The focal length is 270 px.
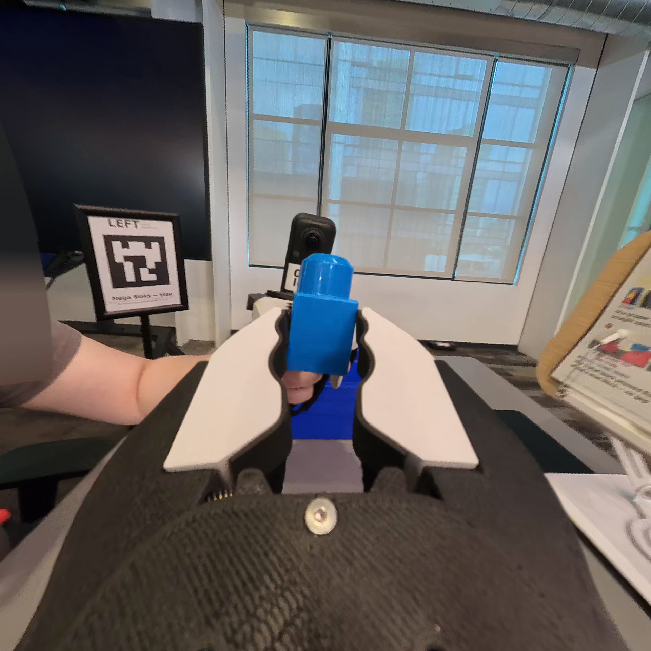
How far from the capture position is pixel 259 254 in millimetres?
2872

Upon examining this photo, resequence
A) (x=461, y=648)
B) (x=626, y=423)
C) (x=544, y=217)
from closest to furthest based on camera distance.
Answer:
(x=461, y=648), (x=626, y=423), (x=544, y=217)

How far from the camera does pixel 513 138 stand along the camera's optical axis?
271.6 cm

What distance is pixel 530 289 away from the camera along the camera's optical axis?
3069mm

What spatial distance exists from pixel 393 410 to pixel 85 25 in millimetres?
1891

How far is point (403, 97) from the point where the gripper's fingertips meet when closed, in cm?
331.2

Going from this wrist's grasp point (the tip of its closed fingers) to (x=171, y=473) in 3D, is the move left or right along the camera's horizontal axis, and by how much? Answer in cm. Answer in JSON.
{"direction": "left", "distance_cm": 3.3}

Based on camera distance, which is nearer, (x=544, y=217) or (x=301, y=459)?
(x=301, y=459)

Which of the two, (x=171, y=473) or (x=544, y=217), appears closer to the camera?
(x=171, y=473)

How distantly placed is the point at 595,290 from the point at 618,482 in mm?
269

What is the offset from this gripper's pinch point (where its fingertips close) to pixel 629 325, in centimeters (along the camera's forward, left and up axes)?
(16.3, -34.4, -0.7)

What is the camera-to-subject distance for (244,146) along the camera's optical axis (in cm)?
253.9

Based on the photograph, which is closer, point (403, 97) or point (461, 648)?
point (461, 648)

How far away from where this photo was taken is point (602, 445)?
1628 millimetres

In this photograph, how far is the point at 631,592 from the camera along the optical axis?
0.257 meters

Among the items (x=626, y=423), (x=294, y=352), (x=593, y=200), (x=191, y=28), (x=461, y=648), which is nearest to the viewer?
(x=461, y=648)

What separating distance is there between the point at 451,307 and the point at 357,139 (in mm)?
1983

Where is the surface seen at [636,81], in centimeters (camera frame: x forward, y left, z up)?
(218.9, -249.6, 195.5)

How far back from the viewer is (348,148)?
2.663 meters

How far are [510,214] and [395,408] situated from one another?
3.649 metres

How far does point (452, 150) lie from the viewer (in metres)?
2.721

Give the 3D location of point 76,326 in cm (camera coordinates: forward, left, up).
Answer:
(251.3, 229.1, -0.8)

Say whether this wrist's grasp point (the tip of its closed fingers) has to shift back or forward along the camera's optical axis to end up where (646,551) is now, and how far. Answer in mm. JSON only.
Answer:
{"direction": "forward", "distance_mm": 140}

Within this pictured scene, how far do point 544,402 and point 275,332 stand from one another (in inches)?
104.34

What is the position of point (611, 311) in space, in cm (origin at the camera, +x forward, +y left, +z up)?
(33.2, -34.7, 1.7)

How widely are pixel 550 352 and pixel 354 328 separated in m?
0.396

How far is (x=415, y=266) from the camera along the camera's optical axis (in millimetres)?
3024
